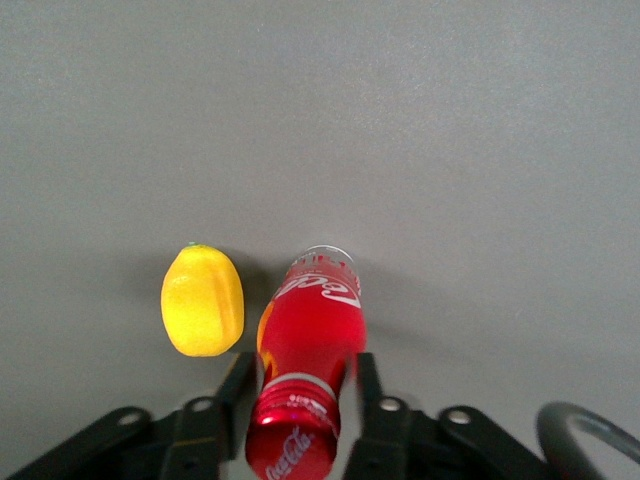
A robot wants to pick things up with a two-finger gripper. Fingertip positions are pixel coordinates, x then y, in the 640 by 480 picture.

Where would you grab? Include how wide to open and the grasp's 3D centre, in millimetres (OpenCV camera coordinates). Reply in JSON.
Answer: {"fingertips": [[150, 280], [273, 298]], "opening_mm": 88, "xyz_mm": [-79, 34, 272]}

